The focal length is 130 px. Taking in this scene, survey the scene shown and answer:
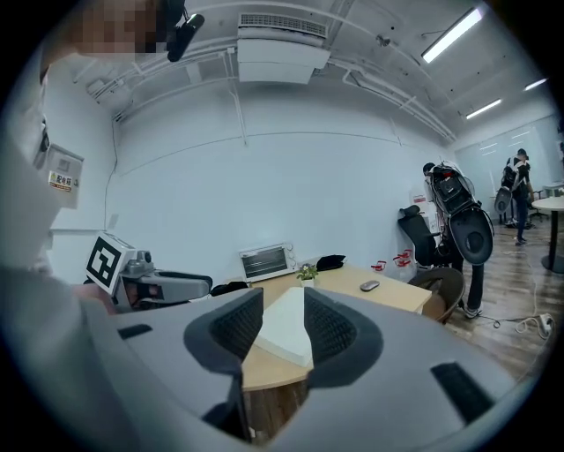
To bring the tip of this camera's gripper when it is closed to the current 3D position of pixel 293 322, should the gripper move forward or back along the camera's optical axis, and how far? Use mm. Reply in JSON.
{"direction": "forward", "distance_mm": 277}

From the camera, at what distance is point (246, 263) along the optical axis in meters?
0.924

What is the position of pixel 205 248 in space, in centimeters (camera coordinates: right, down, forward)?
(-69.2, 22.8, 111.5)

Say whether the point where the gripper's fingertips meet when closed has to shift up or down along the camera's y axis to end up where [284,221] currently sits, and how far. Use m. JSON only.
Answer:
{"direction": "up", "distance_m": 0.077}

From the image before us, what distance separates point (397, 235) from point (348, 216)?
37.31 inches

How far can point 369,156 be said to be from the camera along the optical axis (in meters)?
1.478

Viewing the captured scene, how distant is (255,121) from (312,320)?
167.5 cm

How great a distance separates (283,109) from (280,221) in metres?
1.322

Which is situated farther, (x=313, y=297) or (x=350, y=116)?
(x=350, y=116)

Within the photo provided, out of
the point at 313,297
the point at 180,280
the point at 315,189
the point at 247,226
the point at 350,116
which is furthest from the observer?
the point at 350,116

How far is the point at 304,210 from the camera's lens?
1280mm

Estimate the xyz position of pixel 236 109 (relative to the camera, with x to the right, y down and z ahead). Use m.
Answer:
(-0.498, -1.283, 1.173)

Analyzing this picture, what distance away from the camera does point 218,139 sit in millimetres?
1156

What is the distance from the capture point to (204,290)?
16.1cm

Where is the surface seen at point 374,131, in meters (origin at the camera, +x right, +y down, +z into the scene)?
(1.412, -1.393, 1.535)

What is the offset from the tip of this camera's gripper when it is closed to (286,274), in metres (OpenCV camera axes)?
(0.051, 0.341, 0.892)

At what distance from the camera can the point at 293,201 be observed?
4.147 ft

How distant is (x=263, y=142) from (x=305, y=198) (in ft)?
2.364

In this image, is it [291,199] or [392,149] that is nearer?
[291,199]

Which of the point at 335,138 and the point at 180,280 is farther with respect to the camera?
the point at 335,138

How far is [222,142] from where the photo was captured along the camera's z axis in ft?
3.815

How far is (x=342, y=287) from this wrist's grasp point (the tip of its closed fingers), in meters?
0.677

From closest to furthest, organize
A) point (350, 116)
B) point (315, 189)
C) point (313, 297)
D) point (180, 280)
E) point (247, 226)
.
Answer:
point (313, 297) → point (180, 280) → point (247, 226) → point (315, 189) → point (350, 116)

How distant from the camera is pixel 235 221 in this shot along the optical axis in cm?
116.8

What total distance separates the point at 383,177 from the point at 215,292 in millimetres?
2208

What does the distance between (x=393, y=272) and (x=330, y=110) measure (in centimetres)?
215.2

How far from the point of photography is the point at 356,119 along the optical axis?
1484 mm
